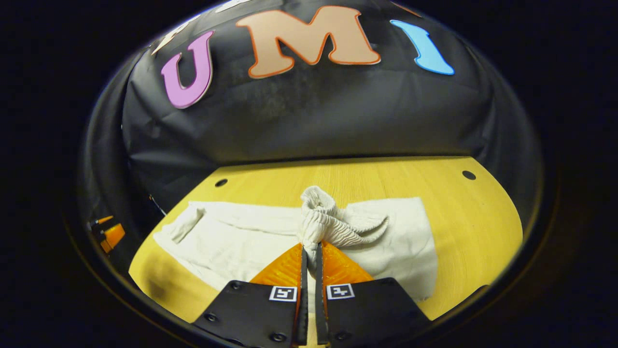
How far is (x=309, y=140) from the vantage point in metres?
0.445

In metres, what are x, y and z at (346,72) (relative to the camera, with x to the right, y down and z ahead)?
(0.095, -0.316, 0.311)

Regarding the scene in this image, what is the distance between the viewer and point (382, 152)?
440mm

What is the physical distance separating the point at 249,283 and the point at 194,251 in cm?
29.9

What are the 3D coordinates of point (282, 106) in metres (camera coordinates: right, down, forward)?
(-0.080, -0.236, 0.400)

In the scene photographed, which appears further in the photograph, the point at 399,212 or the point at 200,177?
the point at 200,177

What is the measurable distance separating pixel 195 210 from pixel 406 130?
659mm

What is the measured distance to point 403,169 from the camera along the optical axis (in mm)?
397

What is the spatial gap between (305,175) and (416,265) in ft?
1.262

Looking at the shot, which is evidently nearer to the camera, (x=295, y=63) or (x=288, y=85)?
(x=295, y=63)

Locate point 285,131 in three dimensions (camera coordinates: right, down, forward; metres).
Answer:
(-0.074, -0.159, 0.441)

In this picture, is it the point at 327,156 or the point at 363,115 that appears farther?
the point at 327,156

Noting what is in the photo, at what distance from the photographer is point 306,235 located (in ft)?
0.437

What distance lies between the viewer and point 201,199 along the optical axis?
0.436 m

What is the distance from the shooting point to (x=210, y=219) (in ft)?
1.077

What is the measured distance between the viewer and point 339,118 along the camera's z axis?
391 millimetres

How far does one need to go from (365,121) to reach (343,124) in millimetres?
65

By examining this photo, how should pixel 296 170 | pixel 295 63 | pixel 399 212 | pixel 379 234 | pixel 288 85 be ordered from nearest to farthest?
1. pixel 379 234
2. pixel 399 212
3. pixel 295 63
4. pixel 288 85
5. pixel 296 170

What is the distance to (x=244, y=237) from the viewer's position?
0.271 metres

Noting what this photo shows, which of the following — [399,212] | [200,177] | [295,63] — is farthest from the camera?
[200,177]

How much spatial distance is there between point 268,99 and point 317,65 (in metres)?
0.181

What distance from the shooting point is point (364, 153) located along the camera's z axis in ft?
1.506

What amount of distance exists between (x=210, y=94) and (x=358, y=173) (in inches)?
22.13
